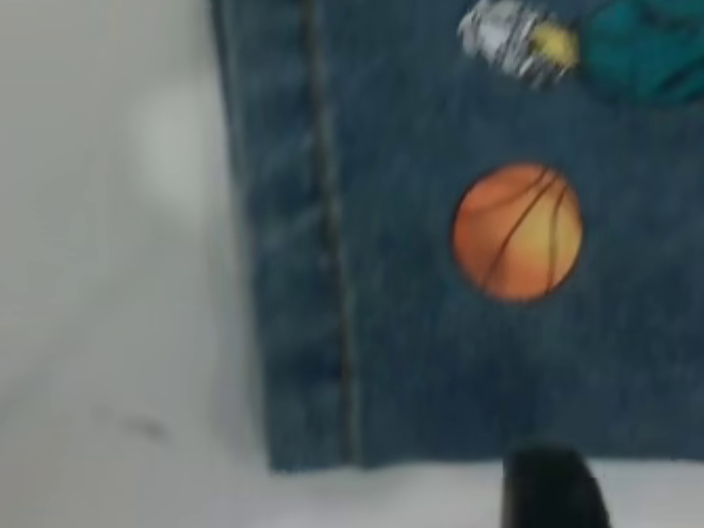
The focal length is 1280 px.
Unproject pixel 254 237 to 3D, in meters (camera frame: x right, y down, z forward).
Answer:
(-0.018, -0.005, 0.236)

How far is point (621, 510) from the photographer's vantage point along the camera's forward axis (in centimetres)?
27.4

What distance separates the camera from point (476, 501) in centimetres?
26.7

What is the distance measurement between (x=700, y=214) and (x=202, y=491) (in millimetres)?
116

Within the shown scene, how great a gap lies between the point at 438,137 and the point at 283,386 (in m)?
0.06

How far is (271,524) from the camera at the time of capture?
9.98 inches

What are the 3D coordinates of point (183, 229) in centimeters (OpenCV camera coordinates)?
(-3.2, -0.7, 24.1)

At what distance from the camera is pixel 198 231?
24.2cm

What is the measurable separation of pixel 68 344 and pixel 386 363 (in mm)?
59

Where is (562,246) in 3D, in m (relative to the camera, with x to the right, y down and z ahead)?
(0.043, -0.004, 0.259)

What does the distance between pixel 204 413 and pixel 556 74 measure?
0.10 meters

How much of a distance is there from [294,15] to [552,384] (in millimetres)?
90

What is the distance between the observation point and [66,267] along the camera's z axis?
235 mm

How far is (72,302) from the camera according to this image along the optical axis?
23.7cm

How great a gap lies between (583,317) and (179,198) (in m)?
0.09

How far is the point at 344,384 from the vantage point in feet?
0.78

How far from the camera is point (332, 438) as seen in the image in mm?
240

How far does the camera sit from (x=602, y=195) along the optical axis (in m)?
0.26
